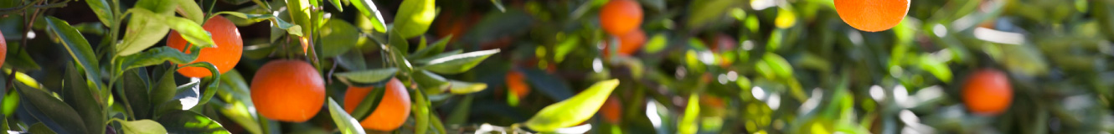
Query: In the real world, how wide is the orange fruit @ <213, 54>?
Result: I'd put it at 6 centimetres.
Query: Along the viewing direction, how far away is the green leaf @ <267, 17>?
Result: About 129 centimetres from the camera.
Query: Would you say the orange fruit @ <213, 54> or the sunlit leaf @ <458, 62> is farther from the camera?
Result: The sunlit leaf, it's more distant.
